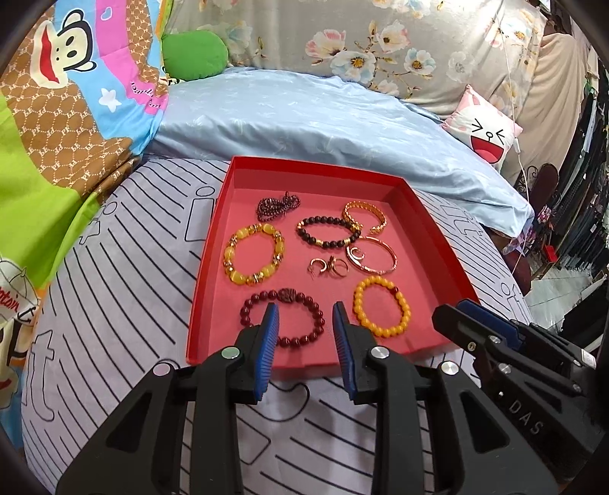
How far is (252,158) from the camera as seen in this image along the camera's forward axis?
265mm

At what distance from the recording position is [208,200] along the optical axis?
0.272 metres

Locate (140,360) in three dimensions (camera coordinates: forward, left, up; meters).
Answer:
(0.134, 0.128, -0.088)

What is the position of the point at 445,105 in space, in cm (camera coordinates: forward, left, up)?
(90.9, -74.8, 75.4)

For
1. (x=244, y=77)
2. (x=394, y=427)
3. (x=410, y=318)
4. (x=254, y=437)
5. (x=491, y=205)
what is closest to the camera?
(x=394, y=427)

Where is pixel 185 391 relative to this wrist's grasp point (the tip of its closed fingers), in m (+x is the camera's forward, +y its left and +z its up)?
(-0.069, 0.041, -0.015)

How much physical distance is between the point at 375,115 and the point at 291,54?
1.939 ft

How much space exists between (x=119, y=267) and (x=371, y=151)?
452 millimetres

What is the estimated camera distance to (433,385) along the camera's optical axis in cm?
6.1

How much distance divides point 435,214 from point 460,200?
23.7cm

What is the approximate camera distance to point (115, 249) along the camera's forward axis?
0.629 ft

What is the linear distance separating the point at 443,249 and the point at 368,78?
1.107m

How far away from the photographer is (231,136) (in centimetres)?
38.5

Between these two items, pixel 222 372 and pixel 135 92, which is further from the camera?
pixel 135 92

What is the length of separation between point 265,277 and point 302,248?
55 millimetres

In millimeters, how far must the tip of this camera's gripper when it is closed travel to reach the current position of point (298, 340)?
52

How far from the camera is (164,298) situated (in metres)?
0.175

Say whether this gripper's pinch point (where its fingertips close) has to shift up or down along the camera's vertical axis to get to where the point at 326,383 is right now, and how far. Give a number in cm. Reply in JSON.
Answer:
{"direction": "down", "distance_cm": 6.8}

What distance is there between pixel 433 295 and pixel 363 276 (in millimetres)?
86

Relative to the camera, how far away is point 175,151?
0.383 metres

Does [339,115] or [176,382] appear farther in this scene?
[339,115]

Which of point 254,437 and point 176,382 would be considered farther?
point 254,437

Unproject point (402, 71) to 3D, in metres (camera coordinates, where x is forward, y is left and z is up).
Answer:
(0.846, -0.488, 0.875)

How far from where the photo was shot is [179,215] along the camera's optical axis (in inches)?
9.60

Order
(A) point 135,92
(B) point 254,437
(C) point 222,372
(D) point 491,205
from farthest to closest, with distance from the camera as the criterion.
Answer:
1. (D) point 491,205
2. (A) point 135,92
3. (B) point 254,437
4. (C) point 222,372

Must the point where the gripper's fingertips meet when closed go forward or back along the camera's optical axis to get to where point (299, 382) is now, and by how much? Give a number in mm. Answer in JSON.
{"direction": "forward", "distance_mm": 22}

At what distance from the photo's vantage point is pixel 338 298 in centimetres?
20.8
